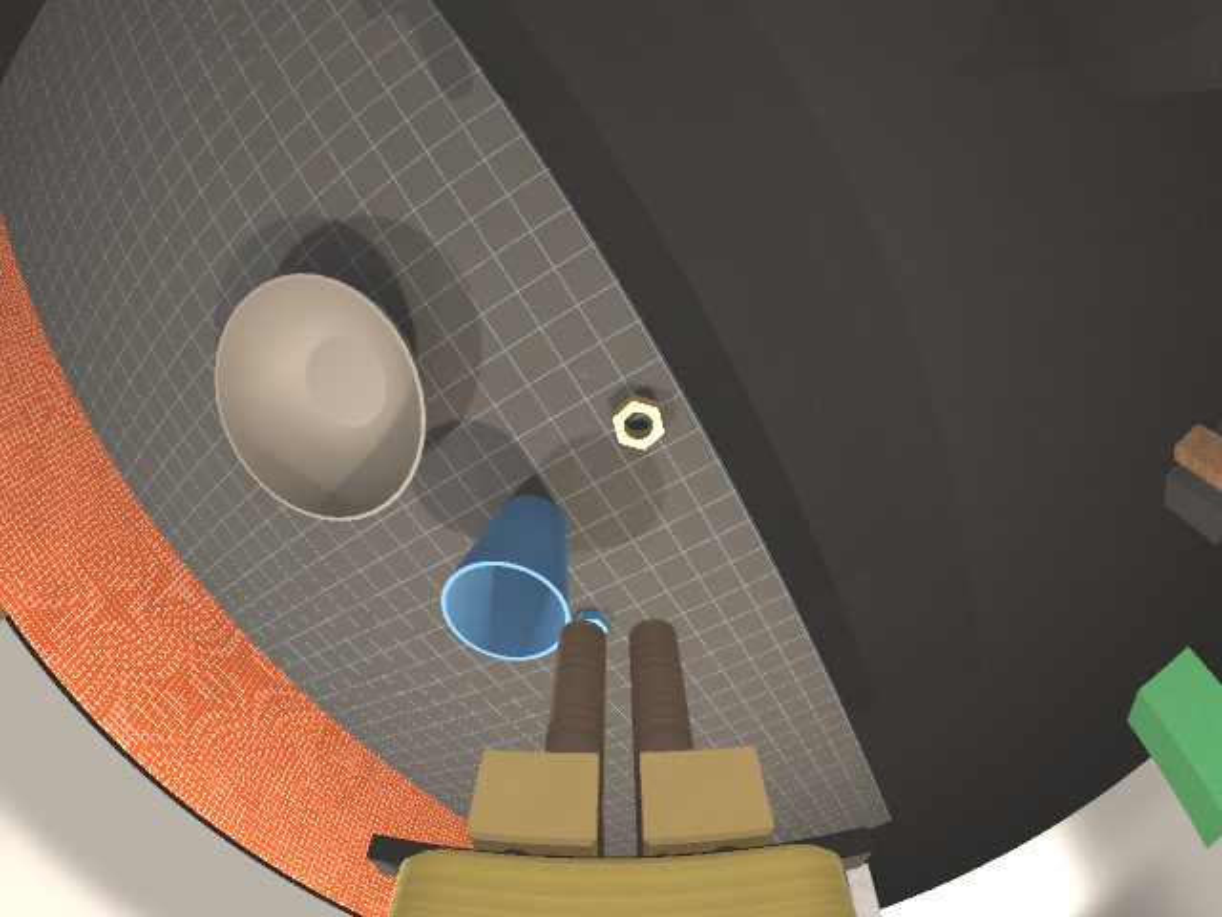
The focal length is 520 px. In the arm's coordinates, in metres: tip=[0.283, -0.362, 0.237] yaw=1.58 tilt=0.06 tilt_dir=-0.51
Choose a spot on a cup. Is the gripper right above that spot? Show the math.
Cup: pixel (512, 597)
Where the gripper would land: (624, 384)
Offset right in the picture ≈ -0.086 m
Offset up in the picture ≈ -0.150 m
Picture right, in the arm's axes = (cos(yaw), sin(yaw)) = (cos(1.58), sin(1.58)) = (-0.009, 1.000)
Picture up, in the arm's axes = (-sin(yaw), cos(yaw)) = (-1.000, -0.009)
Move = offset right × picture right + offset up × picture up = -0.086 × (-0.009, 1.000) + (-0.150) × (-1.000, -0.009) = (0.151, -0.085) m
New position = tip + move = (0.283, -0.362) + (0.151, -0.085) = (0.434, -0.447) m
Distance to move = √(0.151² + (-0.085)²) = 0.173 m
Lined up (within 0.02 m)? 0.173 ≥ 0.02, so no
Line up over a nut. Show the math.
Nut: pixel (642, 434)
Where the gripper would land: (624, 384)
Offset right in the picture ≈ 0.013 m
Offset up in the picture ≈ -0.035 m
Picture right, in the arm's axes = (cos(yaw), sin(yaw)) = (cos(1.58), sin(1.58)) = (-0.009, 1.000)
Picture up, in the arm's axes = (-sin(yaw), cos(yaw)) = (-1.000, -0.009)
Move = offset right × picture right + offset up × picture up = 0.013 × (-0.009, 1.000) + (-0.035) × (-1.000, -0.009) = (0.035, 0.013) m
New position = tip + move = (0.283, -0.362) + (0.035, 0.013) = (0.318, -0.349) m
Distance to move = √(0.035² + 0.013²) = 0.037 m
Already lined up (within 0.02 m)? 0.037 ≥ 0.02, so no
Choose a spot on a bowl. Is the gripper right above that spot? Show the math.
Bowl: pixel (321, 396)
Where the gripper would land: (624, 384)
Offset right in the picture ≈ -0.241 m
Offset up in the picture ≈ -0.001 m
Picture right, in the arm's axes = (cos(yaw), sin(yaw)) = (cos(1.58), sin(1.58)) = (-0.009, 1.000)
Picture up, in the arm's axes = (-sin(yaw), cos(yaw)) = (-1.000, -0.009)
Move = offset right × picture right + offset up × picture up = -0.241 × (-0.009, 1.000) + (-0.001) × (-1.000, -0.009) = (0.003, -0.241) m
New position = tip + move = (0.283, -0.362) + (0.003, -0.241) = (0.286, -0.603) m
Distance to move = √(0.003² + (-0.241)²) = 0.241 m
Lined up (within 0.02 m)? 0.241 ≥ 0.02, so no
